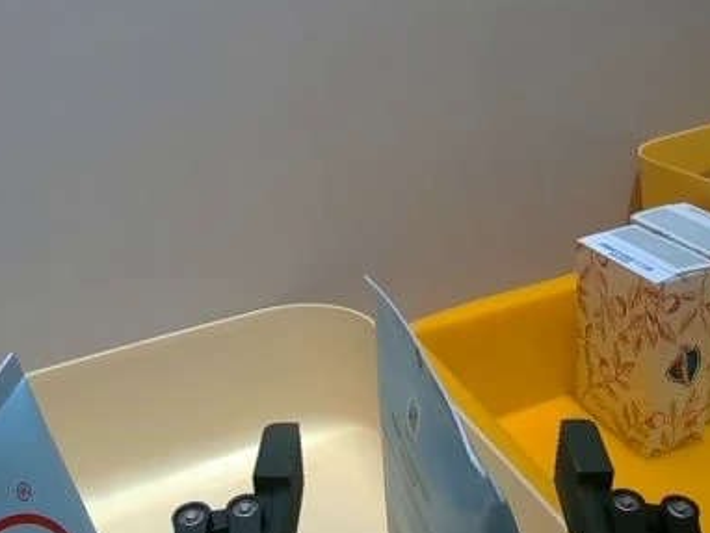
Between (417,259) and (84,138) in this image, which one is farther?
(417,259)

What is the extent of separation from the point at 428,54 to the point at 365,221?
9.2cm

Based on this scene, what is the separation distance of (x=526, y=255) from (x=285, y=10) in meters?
0.200

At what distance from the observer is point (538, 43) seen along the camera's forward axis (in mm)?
399

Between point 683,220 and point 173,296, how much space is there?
258 millimetres

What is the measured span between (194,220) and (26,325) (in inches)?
3.66

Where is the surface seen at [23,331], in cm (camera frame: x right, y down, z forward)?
(-15.7, 3.1, 35.7)

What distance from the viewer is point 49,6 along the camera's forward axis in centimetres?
31.7

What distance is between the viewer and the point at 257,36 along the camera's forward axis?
349 millimetres

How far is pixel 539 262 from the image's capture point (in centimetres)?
44.9

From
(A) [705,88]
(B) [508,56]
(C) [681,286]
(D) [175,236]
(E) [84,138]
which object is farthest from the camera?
(A) [705,88]

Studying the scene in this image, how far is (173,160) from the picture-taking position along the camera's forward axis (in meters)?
0.355

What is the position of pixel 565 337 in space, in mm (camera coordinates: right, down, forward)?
(115, 38, 390)

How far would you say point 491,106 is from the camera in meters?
0.402

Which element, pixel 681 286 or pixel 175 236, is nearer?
pixel 681 286

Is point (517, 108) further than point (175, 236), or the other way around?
point (517, 108)

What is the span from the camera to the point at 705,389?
339mm

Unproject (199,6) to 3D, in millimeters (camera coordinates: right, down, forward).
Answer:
(-68, -115, 337)

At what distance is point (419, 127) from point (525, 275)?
0.120 meters

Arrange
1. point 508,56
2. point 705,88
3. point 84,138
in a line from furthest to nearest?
point 705,88, point 508,56, point 84,138

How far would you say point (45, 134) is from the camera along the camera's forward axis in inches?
13.10

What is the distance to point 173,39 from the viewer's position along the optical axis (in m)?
0.337

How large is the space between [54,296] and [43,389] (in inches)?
1.83
